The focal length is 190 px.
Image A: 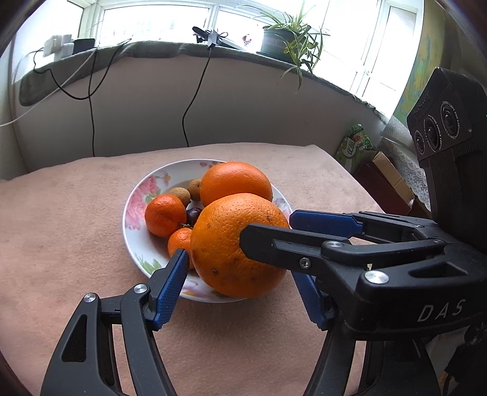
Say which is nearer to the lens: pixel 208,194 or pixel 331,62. pixel 208,194
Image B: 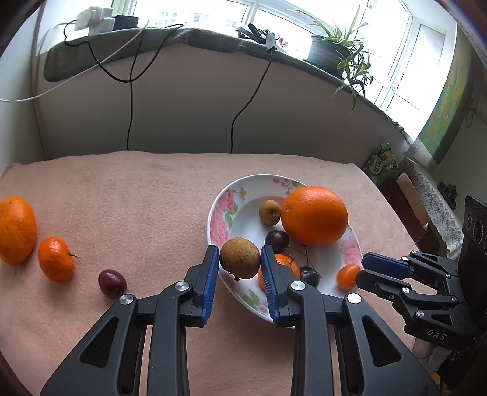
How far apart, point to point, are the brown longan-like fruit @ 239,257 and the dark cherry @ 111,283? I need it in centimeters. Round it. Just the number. 10
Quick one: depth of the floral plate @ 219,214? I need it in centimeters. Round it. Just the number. 17
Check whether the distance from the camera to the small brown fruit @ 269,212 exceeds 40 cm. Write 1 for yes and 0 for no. 0
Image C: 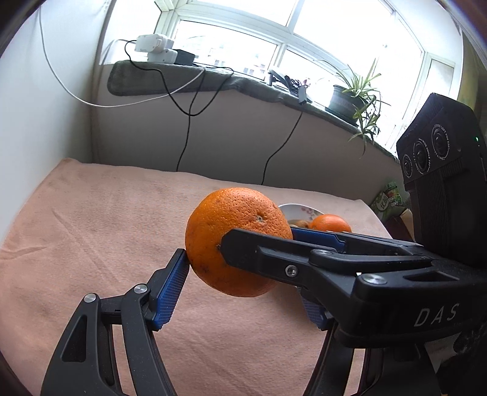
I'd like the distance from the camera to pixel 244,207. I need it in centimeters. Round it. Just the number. 11
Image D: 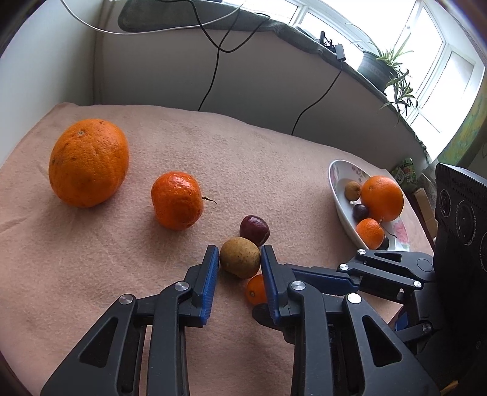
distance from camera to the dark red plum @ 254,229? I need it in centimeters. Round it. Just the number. 14
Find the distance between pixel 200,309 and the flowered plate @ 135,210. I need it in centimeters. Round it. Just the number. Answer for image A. 11
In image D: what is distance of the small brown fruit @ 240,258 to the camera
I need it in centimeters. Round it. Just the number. 11
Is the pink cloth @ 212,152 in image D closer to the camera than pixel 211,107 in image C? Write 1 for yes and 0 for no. 1
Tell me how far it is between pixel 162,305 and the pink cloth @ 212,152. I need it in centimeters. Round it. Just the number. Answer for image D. 16
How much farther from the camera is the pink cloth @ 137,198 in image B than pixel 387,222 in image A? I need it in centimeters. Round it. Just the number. 9
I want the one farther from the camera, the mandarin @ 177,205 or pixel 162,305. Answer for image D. mandarin @ 177,205
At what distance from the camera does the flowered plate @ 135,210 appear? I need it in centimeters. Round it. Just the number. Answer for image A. 17
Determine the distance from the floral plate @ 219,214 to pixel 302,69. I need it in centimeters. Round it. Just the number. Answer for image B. 41
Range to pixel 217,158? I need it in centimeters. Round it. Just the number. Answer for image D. 19
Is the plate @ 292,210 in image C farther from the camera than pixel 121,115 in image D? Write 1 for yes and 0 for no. 1
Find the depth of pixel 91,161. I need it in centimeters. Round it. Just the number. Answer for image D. 9
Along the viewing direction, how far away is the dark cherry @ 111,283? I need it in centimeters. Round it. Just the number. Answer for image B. 11
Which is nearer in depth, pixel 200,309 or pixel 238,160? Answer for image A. pixel 200,309
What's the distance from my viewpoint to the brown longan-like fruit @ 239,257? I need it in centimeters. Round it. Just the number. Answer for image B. 11
